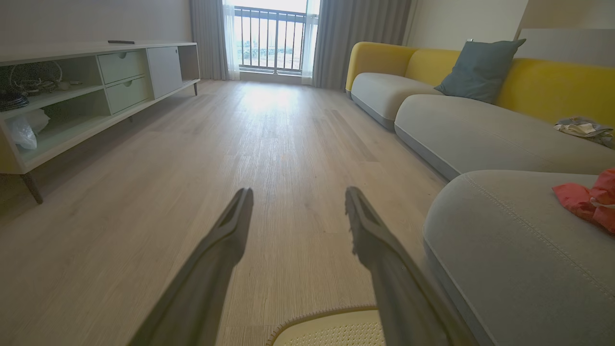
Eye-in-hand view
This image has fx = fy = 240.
**What depth does the camera see pixel (105, 38) at? [m] Digits only.**
1.44

**What depth does the camera see the balcony door at pixel (272, 41) at? [m] Digits only.**
3.24

**What depth does the camera see the seat at pixel (504, 250) at? [m] Digits only.**
0.44

**What depth does the camera see the low TV cabinet at pixel (95, 92) at? [m] Digits only.**
1.05

